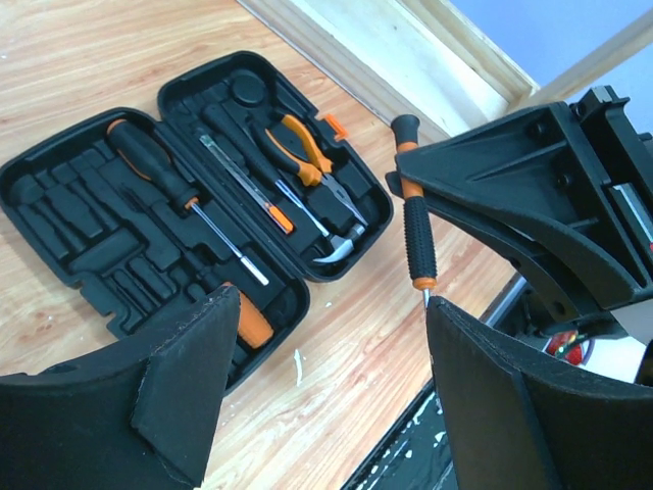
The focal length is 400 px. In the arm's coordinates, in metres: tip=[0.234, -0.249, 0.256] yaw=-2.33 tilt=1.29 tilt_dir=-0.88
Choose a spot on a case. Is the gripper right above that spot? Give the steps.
Case: at (109, 234)
Going straight down, the gripper lands at: (222, 362)
Error right in the picture ≈ -0.111 m
Error up in the picture ≈ 0.093 m
Picture right, in the arm's axes = (cos(yaw), sin(yaw)) = (cos(-2.33), sin(-2.33)) = (-0.688, -0.725)
Picture up, in the arm's axes = (-sin(yaw), cos(yaw)) = (0.725, -0.688)
Move = error right × picture right + error up × picture up = -0.111 × (-0.688, -0.725) + 0.093 × (0.725, -0.688) = (0.144, 0.016) m
Goal = tip + move = (0.234, -0.249) + (0.144, 0.016) = (0.378, -0.233) m
Length of the move = √(0.144² + 0.016²) = 0.145 m
Lined up (within 0.02 m)? 0.145 ≥ 0.02, so no
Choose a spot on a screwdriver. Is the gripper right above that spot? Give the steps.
Screwdriver: at (139, 150)
Going straight down, the gripper lands at: (222, 362)
Error right in the picture ≈ -0.102 m
Error up in the picture ≈ 0.167 m
Picture right, in the arm's axes = (cos(yaw), sin(yaw)) = (cos(-2.33), sin(-2.33)) = (-0.688, -0.725)
Picture up, in the arm's axes = (-sin(yaw), cos(yaw)) = (0.725, -0.688)
Move = error right × picture right + error up × picture up = -0.102 × (-0.688, -0.725) + 0.167 × (0.725, -0.688) = (0.191, -0.041) m
Goal = tip + move = (0.234, -0.249) + (0.191, -0.041) = (0.425, -0.290) m
Length of the move = √(0.191² + (-0.041)²) = 0.195 m
Lined up (within 0.02 m)? 0.195 ≥ 0.02, so no
